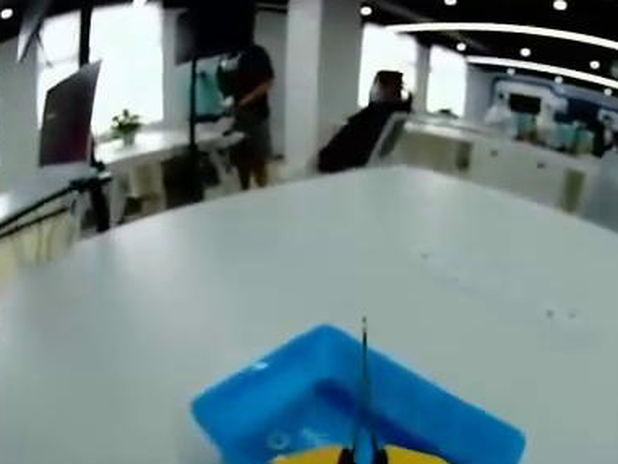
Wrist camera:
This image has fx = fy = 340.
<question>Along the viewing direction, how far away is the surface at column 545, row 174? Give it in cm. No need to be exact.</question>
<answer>189 cm</answer>
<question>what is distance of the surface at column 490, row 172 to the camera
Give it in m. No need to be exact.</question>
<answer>2.23 m</answer>
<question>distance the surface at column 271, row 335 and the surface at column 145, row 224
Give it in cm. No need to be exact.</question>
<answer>45 cm</answer>
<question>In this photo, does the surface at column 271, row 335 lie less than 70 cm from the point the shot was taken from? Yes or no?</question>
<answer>Yes</answer>
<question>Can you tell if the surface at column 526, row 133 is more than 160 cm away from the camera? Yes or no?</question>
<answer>Yes</answer>
